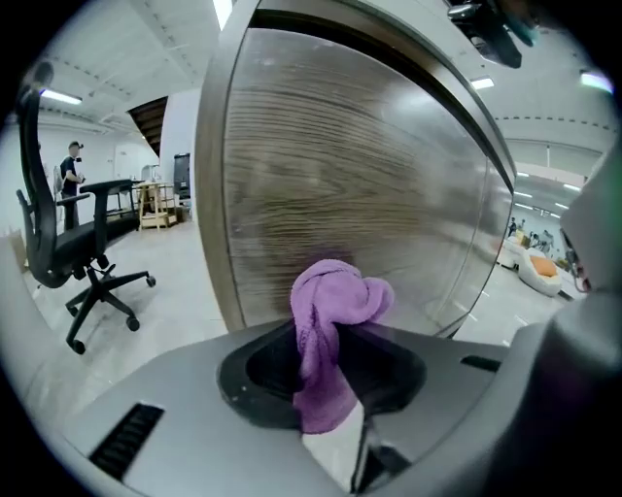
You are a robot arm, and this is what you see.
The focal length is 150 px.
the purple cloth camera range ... 85 millimetres
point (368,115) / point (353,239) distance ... 98 millimetres
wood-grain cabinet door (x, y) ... (340,165)
